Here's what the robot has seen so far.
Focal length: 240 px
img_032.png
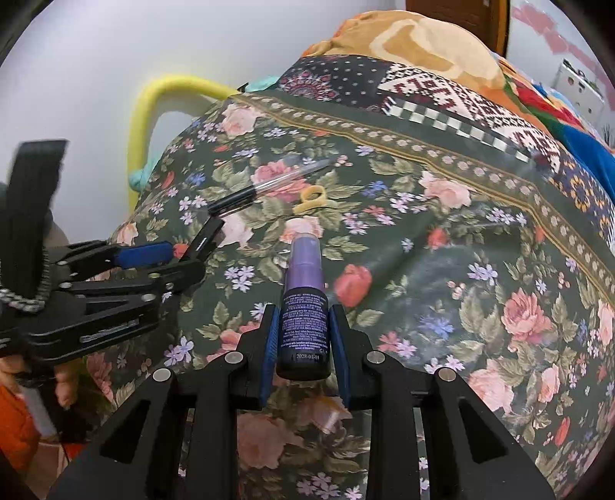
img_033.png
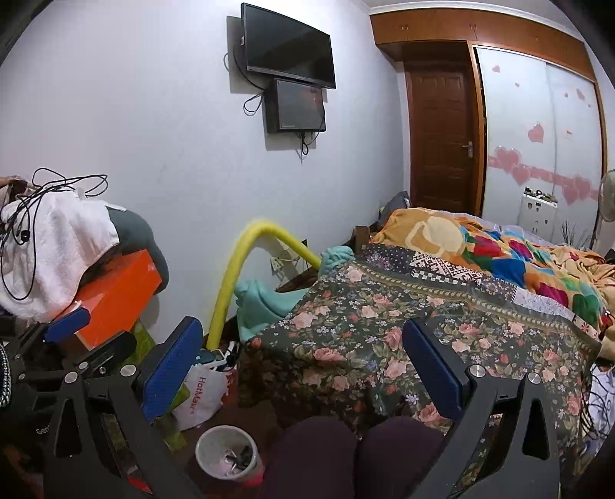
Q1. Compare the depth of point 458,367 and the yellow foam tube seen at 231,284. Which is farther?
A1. The yellow foam tube seen at 231,284.

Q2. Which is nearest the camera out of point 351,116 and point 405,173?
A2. Point 351,116.

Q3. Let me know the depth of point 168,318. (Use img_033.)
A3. Estimated at 90.9 centimeters.

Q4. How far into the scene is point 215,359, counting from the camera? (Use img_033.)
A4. Estimated at 94.5 centimeters.

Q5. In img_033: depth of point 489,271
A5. Somewhere near 60.3 centimeters.

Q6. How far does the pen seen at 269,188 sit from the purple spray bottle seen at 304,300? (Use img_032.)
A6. approx 14.2 centimeters

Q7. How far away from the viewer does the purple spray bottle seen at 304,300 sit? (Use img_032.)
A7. I'd say 11.0 centimeters.

